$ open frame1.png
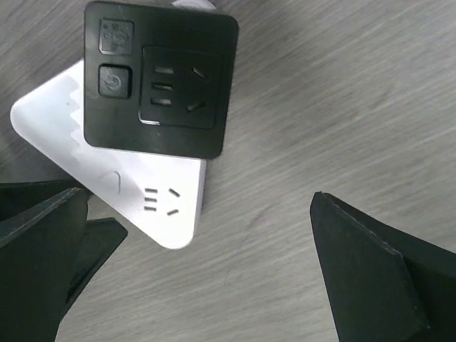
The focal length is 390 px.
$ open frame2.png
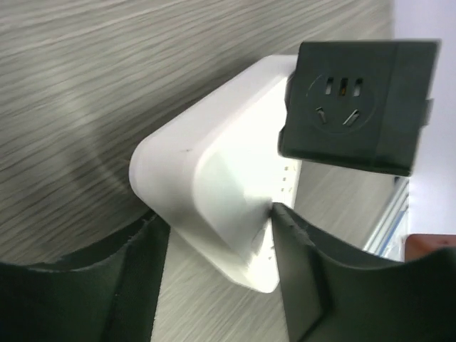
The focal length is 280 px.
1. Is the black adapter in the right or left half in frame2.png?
Right.
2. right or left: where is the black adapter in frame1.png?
Left.
